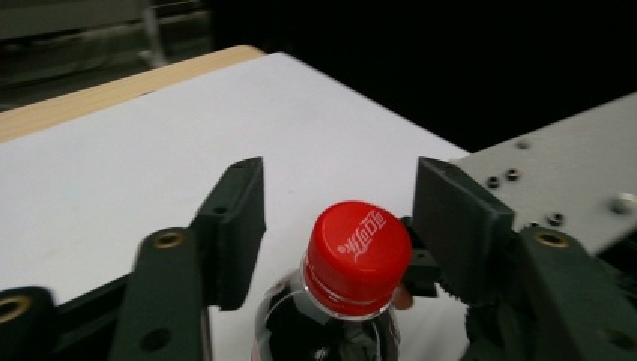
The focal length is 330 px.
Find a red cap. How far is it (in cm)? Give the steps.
Pixel: (359, 248)
Edge pixels: (338, 313), (374, 206)
Size in the image = sqrt((374 - 338)^2 + (313 - 206)^2) = 113 px
Actual size: about 4.3 cm
Distance = focal length * actual size / size in the image = 330 * 4.3 / 113 = 12.6 cm
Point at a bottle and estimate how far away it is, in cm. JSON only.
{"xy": [347, 304], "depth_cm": 12.0}
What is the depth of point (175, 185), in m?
0.35
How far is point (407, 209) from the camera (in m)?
0.38
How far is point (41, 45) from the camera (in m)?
1.51
